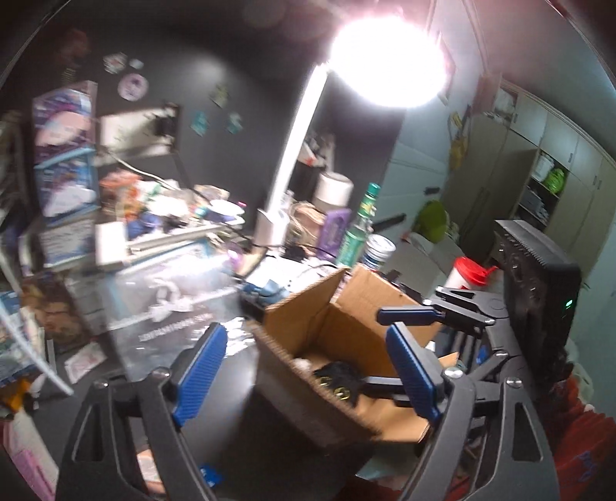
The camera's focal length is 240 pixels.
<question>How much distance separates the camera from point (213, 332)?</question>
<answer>10.4cm.</answer>
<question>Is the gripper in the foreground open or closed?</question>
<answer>It is open.</answer>
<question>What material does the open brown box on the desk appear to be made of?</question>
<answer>The open brown box appears to be made of cardboard.</answer>
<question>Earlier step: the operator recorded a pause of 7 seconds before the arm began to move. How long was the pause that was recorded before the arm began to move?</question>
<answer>The recorded pause was 7 seconds.</answer>
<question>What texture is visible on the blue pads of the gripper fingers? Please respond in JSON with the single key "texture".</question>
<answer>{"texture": "ridged"}</answer>
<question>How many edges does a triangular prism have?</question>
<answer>Nine edges</answer>
